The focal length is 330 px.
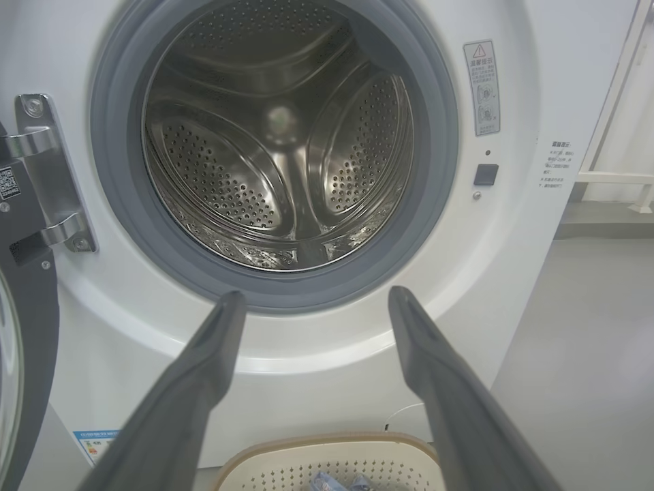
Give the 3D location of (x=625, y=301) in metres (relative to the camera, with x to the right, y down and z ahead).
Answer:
(0.896, 0.169, 0.977)

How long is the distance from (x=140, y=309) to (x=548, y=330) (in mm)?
928

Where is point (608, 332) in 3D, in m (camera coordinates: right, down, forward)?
(0.737, 0.227, 0.849)

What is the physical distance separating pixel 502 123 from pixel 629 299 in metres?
1.040

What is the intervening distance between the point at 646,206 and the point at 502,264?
5.460 feet

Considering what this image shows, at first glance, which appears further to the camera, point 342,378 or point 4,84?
point 342,378

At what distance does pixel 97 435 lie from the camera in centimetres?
41.9

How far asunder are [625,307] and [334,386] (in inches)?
39.62

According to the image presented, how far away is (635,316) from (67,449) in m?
1.363

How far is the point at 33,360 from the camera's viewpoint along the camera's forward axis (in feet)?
0.845

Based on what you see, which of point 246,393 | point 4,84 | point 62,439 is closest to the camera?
point 4,84

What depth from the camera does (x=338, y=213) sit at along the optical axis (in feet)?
2.330

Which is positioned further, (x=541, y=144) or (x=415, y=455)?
(x=415, y=455)

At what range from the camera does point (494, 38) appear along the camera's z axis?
0.965 feet

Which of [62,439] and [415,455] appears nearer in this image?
[415,455]

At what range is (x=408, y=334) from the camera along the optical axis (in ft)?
0.283

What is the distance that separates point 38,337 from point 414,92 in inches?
15.18

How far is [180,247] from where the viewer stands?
0.355m

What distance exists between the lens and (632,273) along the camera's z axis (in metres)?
1.128

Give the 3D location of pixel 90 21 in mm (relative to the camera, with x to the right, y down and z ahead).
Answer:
(-178, -169, 251)

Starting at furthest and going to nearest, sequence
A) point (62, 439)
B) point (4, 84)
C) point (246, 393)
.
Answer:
point (62, 439)
point (246, 393)
point (4, 84)

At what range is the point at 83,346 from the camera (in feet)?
1.164

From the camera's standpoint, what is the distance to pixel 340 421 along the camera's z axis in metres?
0.474
